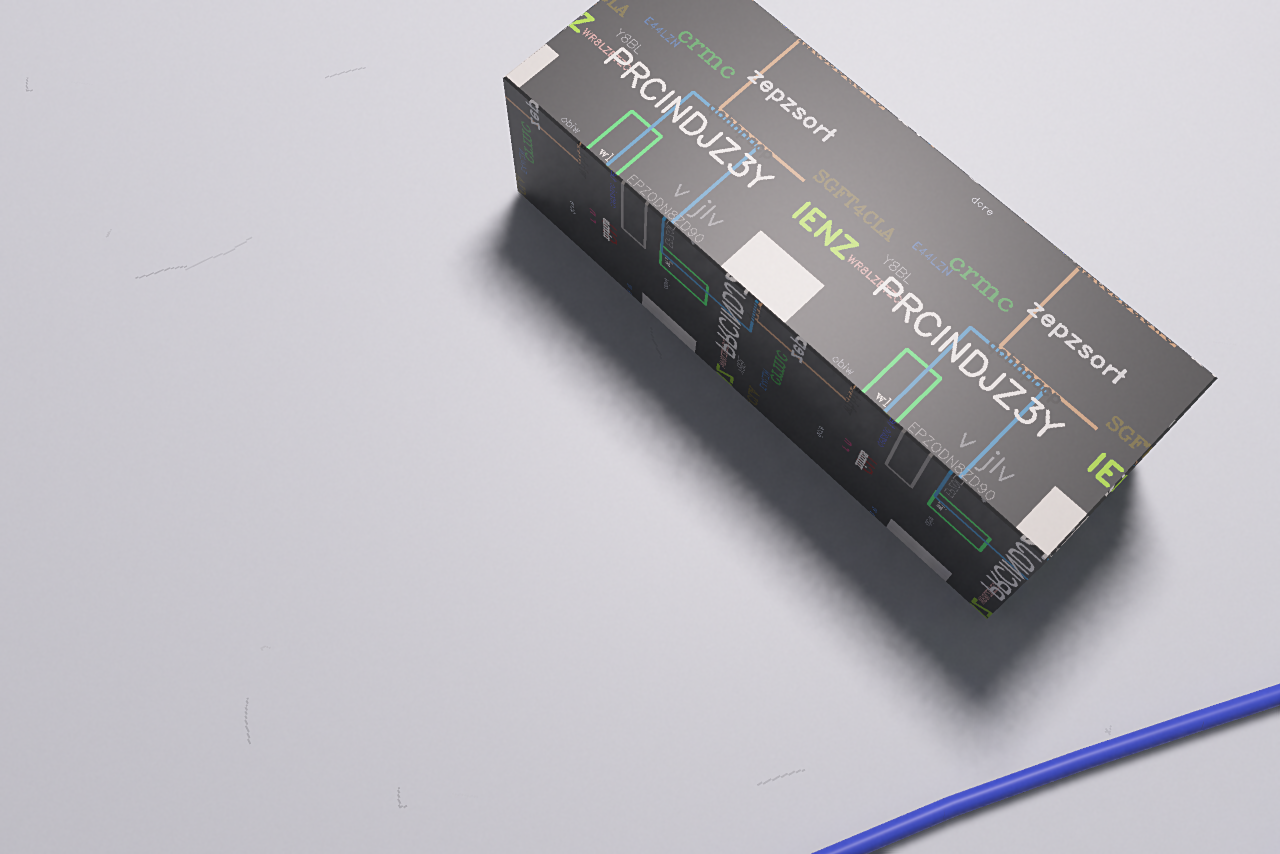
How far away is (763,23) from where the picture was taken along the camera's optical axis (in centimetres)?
41.7

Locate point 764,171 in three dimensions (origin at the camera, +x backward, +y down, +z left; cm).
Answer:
(-39.9, -7.2, -3.5)

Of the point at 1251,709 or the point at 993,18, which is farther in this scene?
the point at 993,18

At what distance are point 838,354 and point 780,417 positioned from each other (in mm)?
56

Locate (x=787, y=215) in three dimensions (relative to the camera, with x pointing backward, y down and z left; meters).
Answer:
(-0.394, -0.059, -0.041)

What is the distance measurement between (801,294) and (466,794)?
0.169 metres

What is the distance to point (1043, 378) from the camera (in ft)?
1.236

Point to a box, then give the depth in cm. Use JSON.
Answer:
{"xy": [846, 280], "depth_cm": 38.6}

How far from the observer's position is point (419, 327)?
45.2 cm

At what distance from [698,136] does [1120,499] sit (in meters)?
0.171

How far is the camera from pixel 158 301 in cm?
45.4

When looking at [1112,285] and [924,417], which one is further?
[1112,285]

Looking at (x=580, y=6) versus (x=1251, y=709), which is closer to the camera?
(x=1251, y=709)

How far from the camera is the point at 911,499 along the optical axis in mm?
398

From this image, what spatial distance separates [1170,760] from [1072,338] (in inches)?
5.02

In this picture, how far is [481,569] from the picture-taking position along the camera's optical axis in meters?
0.423

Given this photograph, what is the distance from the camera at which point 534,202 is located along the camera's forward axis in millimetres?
465

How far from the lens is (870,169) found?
399 millimetres
